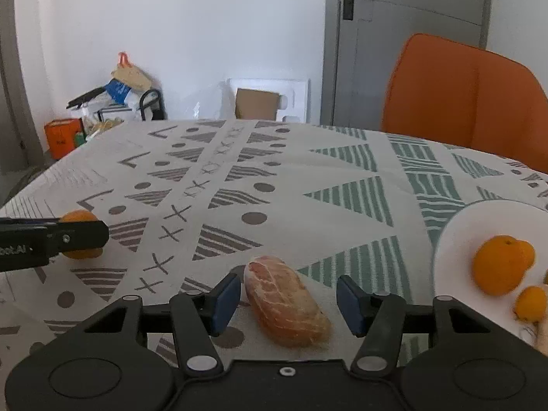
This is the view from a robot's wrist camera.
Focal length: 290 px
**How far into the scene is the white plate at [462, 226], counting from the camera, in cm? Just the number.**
17.1

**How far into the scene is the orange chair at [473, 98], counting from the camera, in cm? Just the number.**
53.0

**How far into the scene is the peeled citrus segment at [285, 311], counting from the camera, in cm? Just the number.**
13.9

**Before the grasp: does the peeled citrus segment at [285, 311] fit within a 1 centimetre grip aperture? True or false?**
False

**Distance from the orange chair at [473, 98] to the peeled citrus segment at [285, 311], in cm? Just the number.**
65.6

